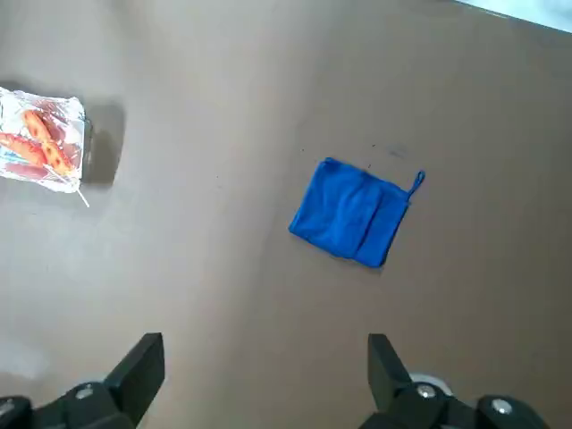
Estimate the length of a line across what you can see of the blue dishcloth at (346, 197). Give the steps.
Physical span ≈ 16.8 cm
Opposite edges: (311, 181), (398, 222)
Apparent span = √((398 - 311)² + (222 - 181)²) = 96 px
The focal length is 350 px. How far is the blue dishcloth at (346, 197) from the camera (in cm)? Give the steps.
Depth = focal length · physical span / apparent span = 350 · 16.8 / 96 = 61.2 cm
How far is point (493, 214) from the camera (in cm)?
59.9
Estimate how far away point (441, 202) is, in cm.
60.0
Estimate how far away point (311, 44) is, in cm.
58.5
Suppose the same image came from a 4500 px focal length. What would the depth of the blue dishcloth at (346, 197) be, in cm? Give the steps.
Depth = focal length · physical span / apparent span = 4500 · 16.8 / 96 = 787.5 cm
